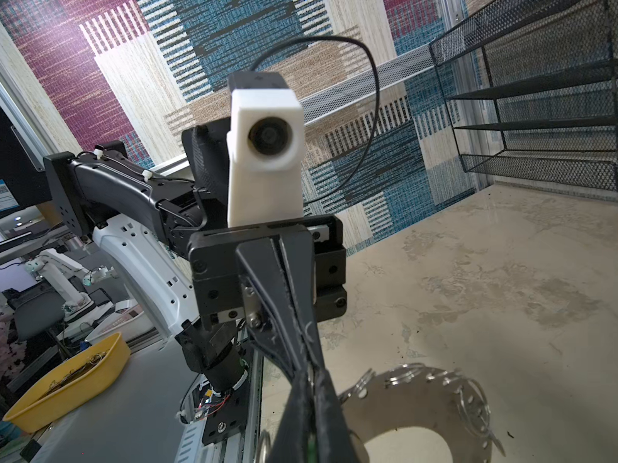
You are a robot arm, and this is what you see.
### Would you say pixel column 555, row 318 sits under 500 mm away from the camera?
yes

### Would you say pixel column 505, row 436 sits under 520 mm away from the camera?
yes

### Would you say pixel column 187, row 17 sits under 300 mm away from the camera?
no

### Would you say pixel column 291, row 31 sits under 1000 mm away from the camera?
yes

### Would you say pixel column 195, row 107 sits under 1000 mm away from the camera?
yes

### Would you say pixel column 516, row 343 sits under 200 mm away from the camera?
no

